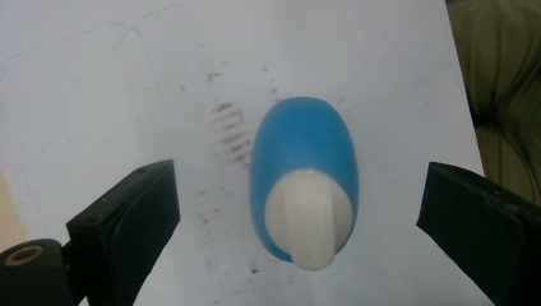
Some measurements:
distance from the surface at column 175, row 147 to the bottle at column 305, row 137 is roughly 8 inches
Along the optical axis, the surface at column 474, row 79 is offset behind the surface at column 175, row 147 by 4 inches.
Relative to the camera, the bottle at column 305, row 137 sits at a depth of 5 inches.
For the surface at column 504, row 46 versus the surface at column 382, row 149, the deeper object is the surface at column 504, row 46.
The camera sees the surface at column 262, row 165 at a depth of 5 inches.
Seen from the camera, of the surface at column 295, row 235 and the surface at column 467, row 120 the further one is the surface at column 467, row 120.
